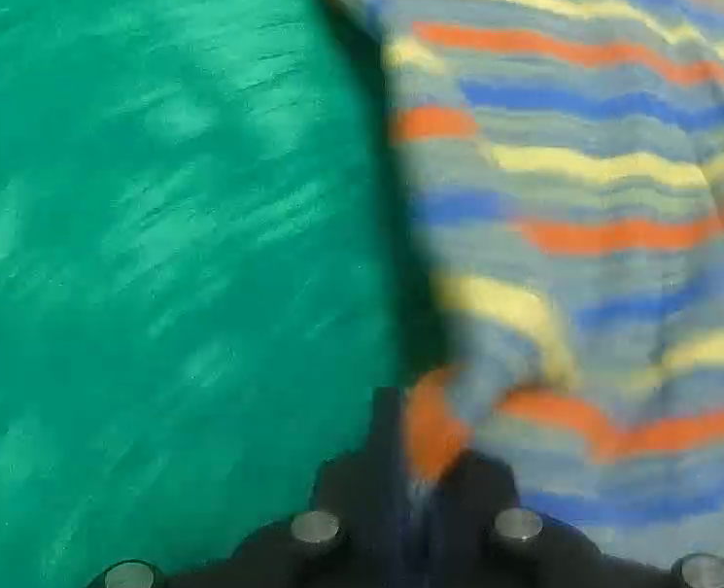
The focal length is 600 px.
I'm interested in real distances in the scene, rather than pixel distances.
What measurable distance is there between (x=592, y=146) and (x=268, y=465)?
16.0 cm

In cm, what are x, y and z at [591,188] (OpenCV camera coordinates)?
(8.2, -3.8, 20.5)

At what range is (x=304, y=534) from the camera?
0.082 meters

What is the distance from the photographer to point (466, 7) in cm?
22.1

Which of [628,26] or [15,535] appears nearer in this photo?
[15,535]

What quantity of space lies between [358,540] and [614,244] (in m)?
0.154

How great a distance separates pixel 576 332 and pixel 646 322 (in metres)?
0.032

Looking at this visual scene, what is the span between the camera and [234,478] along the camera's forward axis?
16.2 cm

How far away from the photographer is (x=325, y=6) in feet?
0.706

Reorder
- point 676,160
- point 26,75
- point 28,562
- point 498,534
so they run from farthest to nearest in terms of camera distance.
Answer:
point 676,160 > point 26,75 > point 28,562 > point 498,534

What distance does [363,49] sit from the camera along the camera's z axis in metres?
0.212

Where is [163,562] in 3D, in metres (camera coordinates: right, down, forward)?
(-0.055, 0.074, 0.150)

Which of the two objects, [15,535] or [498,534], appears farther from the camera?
[15,535]

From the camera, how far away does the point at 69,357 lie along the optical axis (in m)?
0.159

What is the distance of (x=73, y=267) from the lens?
0.166m

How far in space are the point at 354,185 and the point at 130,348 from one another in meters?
0.086

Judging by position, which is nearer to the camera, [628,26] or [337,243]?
[337,243]

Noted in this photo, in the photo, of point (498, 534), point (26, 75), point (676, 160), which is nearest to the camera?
point (498, 534)

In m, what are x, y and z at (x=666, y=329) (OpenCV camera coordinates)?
(0.106, 0.014, 0.194)

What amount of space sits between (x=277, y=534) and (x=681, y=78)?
267 millimetres

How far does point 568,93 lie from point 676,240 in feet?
0.234

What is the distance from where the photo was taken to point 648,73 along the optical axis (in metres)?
0.232

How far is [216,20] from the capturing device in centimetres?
20.2
